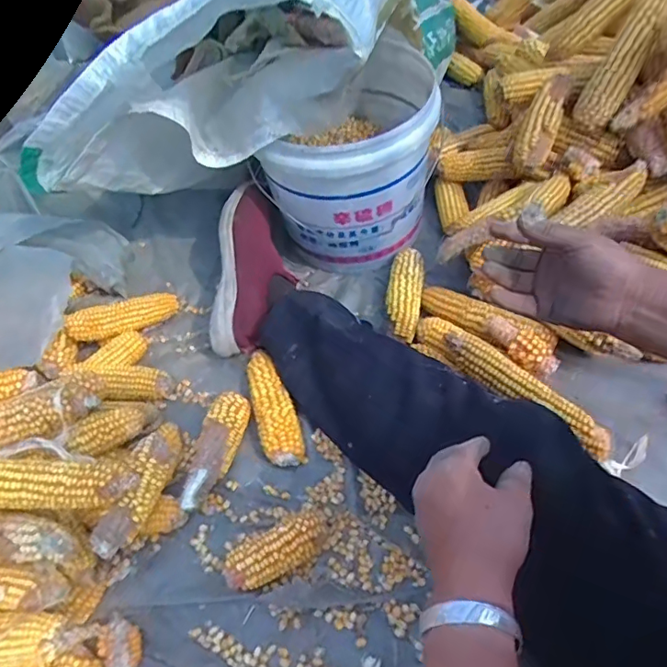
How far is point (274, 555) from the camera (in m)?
0.560
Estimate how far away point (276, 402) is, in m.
0.661
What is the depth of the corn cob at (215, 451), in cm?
64.9
